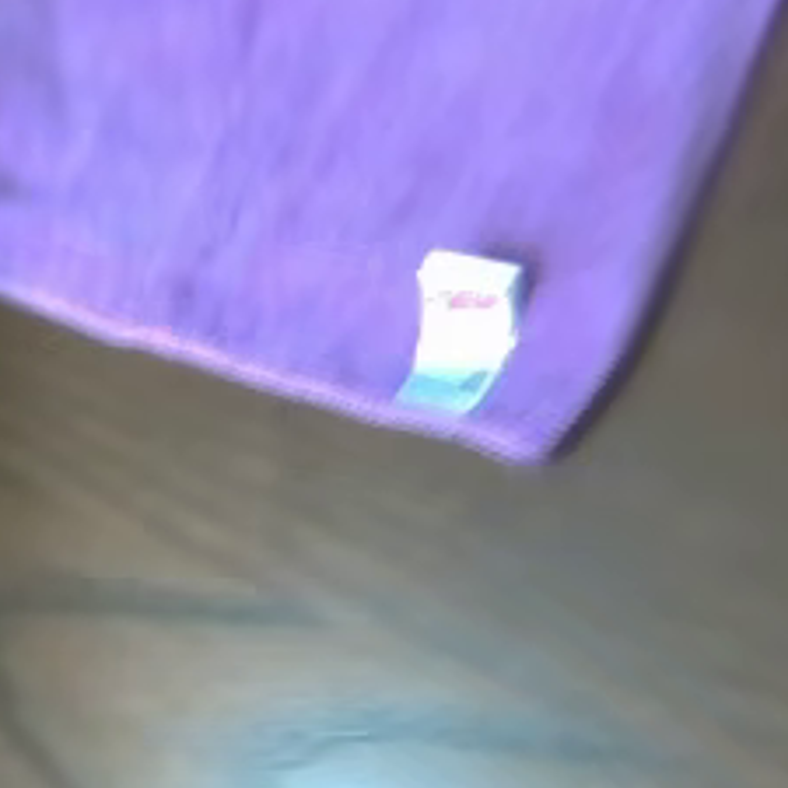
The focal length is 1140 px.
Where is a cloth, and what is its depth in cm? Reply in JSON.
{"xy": [169, 113], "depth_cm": 30.4}
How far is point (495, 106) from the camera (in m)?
0.265
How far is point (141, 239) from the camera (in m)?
0.302
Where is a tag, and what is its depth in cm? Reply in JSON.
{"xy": [464, 344], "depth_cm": 25.9}
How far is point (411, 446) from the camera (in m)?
0.266
